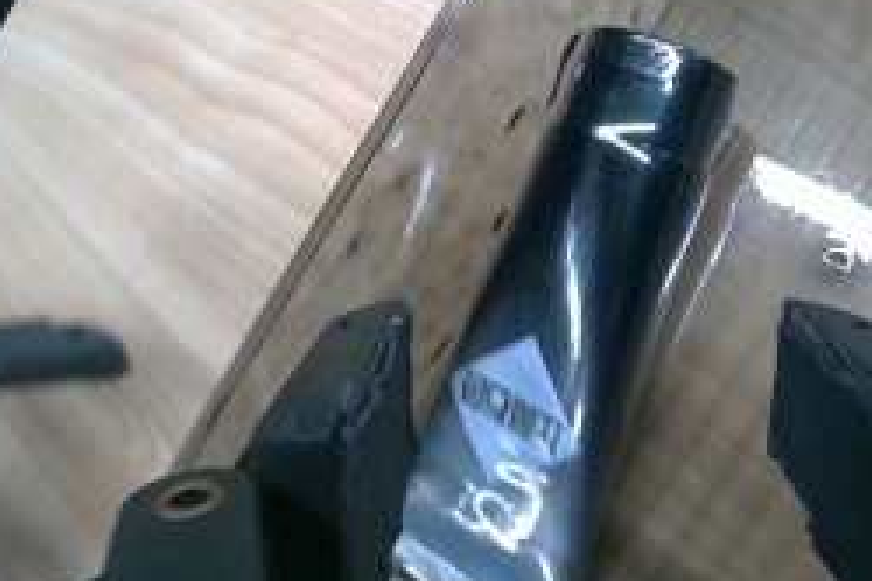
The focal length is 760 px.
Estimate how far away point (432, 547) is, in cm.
19.3
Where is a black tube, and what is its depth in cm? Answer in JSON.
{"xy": [527, 428], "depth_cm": 17.7}
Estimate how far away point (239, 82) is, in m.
0.256
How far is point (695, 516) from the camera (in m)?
0.185
